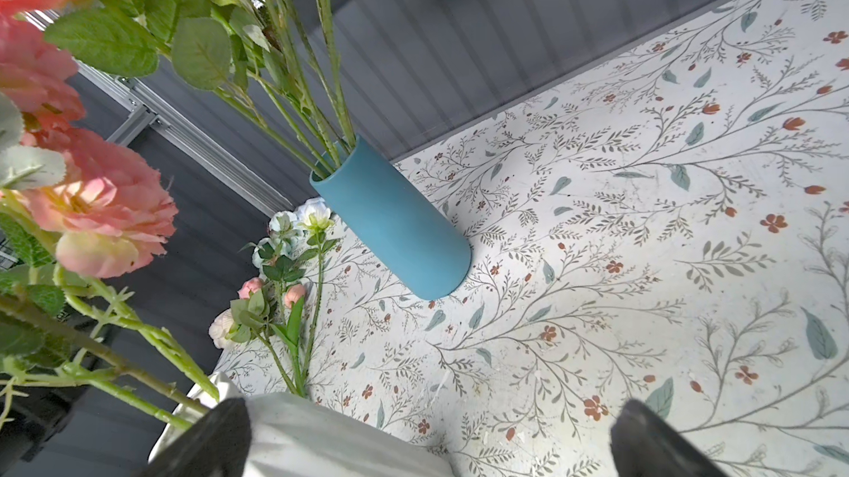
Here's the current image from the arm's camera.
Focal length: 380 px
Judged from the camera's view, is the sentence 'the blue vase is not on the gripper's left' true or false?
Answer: false
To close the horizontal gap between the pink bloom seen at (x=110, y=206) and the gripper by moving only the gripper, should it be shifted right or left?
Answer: left
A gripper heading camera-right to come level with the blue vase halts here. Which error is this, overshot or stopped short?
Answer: overshot
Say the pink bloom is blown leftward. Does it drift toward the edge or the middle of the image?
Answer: the edge
